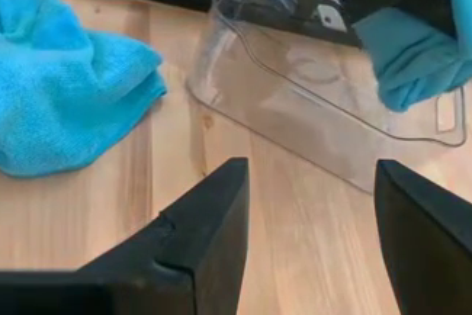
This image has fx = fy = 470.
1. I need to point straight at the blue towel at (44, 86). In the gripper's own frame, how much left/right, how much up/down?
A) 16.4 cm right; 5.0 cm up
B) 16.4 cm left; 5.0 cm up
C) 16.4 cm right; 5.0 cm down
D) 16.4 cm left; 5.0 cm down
D
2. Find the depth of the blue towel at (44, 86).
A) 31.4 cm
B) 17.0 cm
A
